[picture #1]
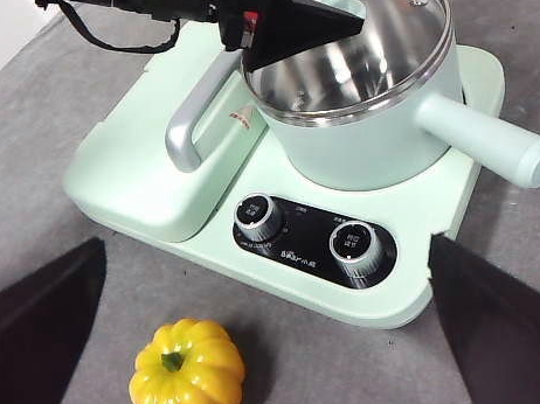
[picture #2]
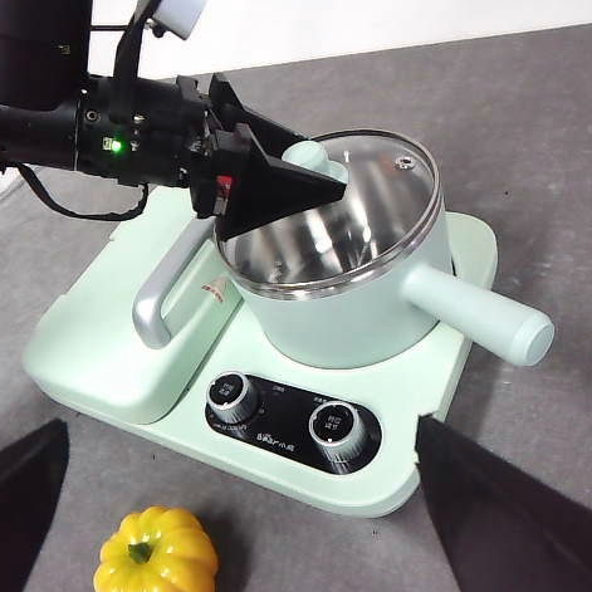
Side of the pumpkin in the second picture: left.
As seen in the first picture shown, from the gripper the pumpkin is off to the left.
